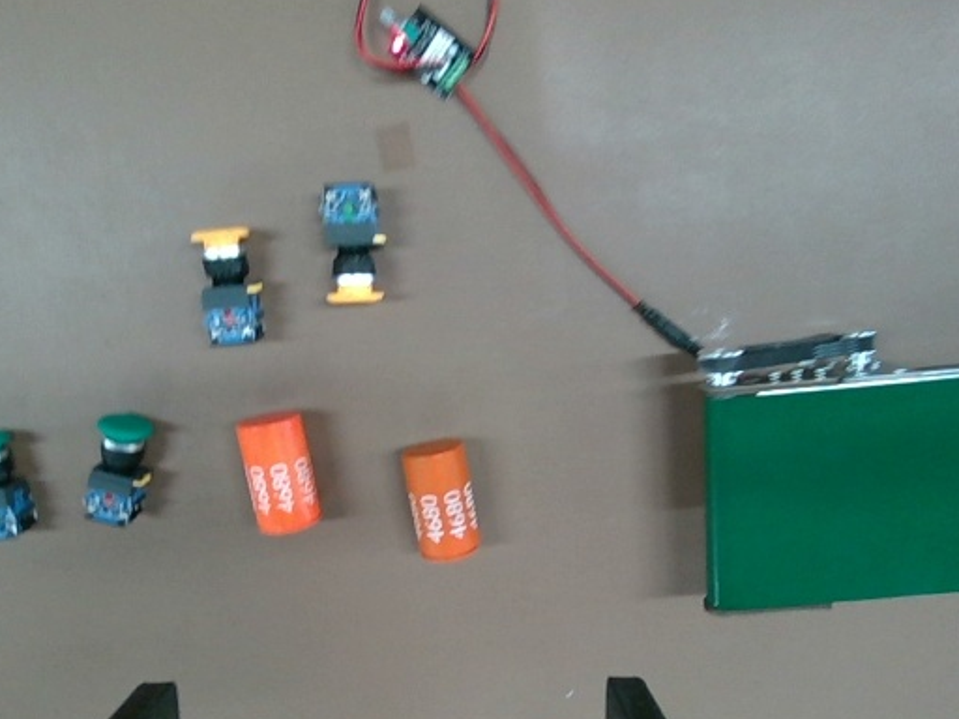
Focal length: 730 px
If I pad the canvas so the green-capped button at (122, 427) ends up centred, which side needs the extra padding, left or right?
Left
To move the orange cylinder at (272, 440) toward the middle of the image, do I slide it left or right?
Right
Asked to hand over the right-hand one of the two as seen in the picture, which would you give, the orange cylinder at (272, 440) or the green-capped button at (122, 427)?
The orange cylinder
